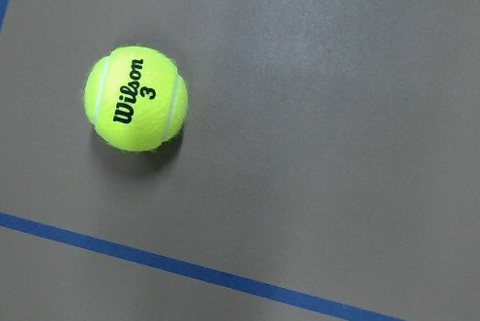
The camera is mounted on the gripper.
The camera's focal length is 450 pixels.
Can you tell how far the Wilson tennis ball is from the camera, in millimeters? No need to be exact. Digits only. 273
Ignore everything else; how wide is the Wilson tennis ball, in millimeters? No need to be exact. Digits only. 64
